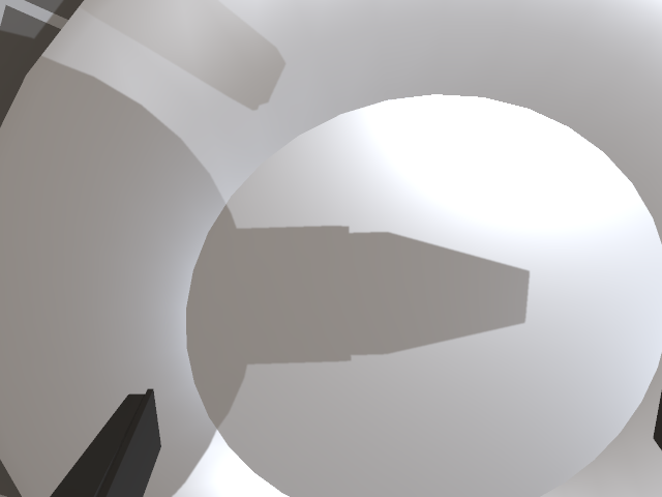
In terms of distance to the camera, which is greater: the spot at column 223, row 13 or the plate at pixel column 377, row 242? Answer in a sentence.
In terms of distance to the camera, between the spot at column 223, row 13 and the plate at pixel column 377, row 242 the larger belongs to the plate at pixel column 377, row 242.
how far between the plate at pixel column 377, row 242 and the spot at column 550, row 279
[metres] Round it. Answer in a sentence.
A straight line from the plate at pixel column 377, row 242 to the spot at column 550, row 279 would be 0.04 meters long.
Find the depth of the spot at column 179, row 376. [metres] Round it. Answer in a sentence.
The camera sees the spot at column 179, row 376 at a depth of 0.14 meters.
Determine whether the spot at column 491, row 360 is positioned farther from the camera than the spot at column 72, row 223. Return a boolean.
true
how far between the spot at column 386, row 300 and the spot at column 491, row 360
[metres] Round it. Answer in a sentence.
The segment joining the spot at column 386, row 300 and the spot at column 491, row 360 has a length of 0.03 meters.
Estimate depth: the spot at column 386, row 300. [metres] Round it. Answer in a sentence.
The spot at column 386, row 300 sits 0.14 meters from the camera.
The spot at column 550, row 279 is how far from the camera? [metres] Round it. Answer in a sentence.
Looking through the camera, the spot at column 550, row 279 is about 0.13 meters away.
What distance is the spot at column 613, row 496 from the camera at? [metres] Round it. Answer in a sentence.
From the lens, the spot at column 613, row 496 is about 0.15 meters away.
